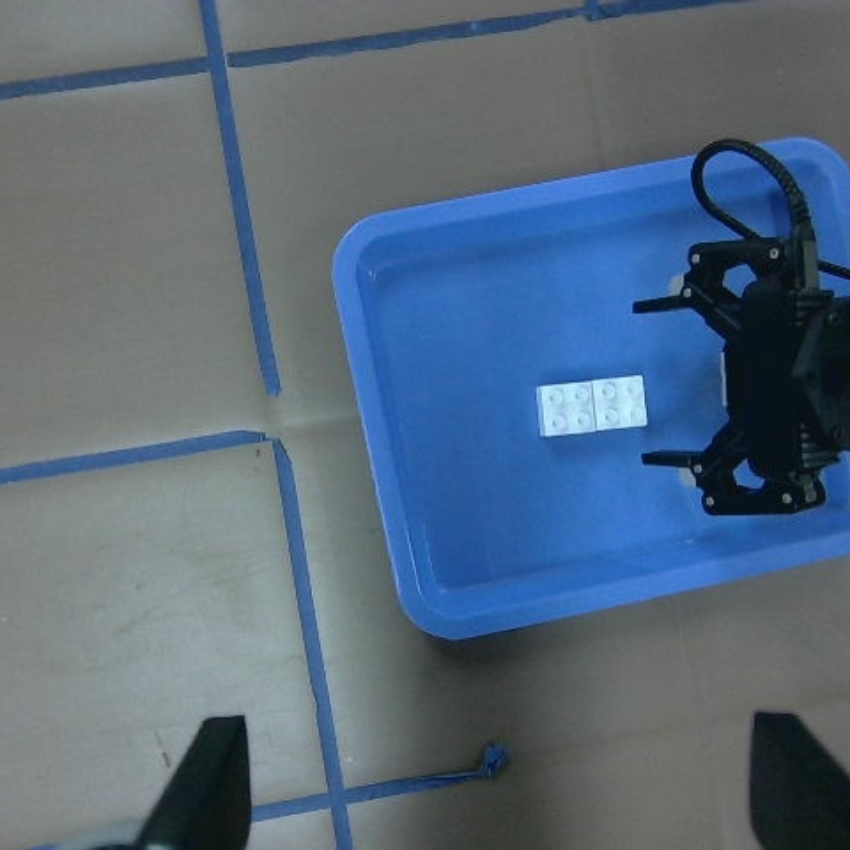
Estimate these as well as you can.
Operator: I want to point straight at the white block located at column 564, row 402. In my camera view, up or down?
Robot: Move the hand up.
Operator: How far is the white block located at column 564, row 402 beyond where the jaws currently end, along the gripper axis? A rough figure will do.
Robot: 36 centimeters along the approach axis.
Operator: Relative to my fingertips, how far to the side is the white block located at column 564, row 402? A rough figure will do.
Robot: Just about 6 centimeters right.
